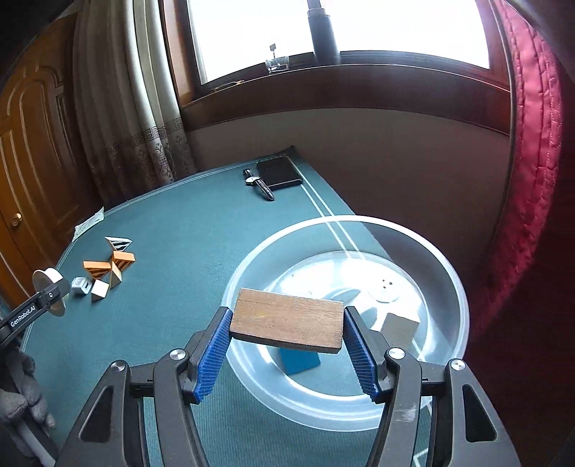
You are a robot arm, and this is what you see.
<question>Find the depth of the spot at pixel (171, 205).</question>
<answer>Along the camera's viewing axis, the spot at pixel (171, 205) is 46.0 cm out.</answer>
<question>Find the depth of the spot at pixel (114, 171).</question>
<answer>Along the camera's viewing axis, the spot at pixel (114, 171) is 73.7 cm out.</answer>
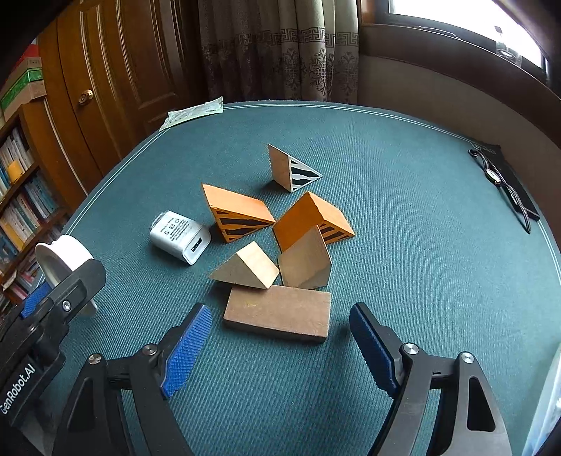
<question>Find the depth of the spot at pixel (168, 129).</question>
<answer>Along the camera's viewing axis, the spot at pixel (168, 129) is 35.6 cm out.</answer>
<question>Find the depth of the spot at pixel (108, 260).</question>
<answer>Along the camera's viewing axis, the spot at pixel (108, 260) is 16.7 cm out.</answer>
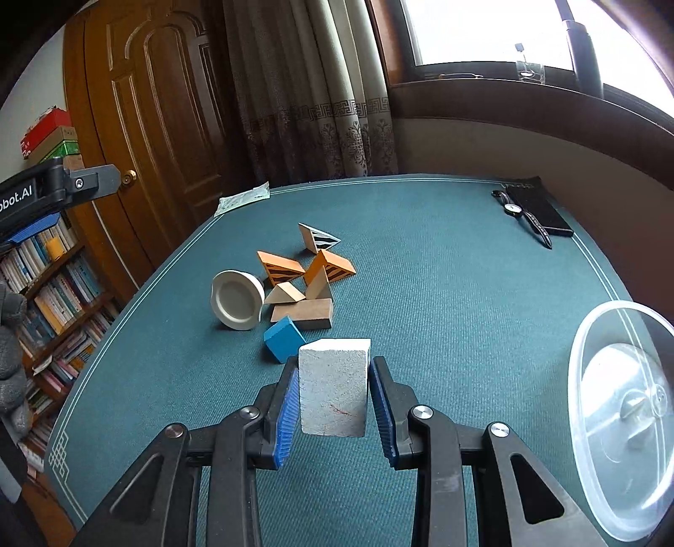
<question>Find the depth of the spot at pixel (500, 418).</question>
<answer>Along the camera's viewing axis, the spot at pixel (500, 418) is 14.6 cm out.</answer>
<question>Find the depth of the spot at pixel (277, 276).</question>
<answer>Along the camera's viewing axis, the spot at pixel (277, 276) is 30.1 cm out.</answer>
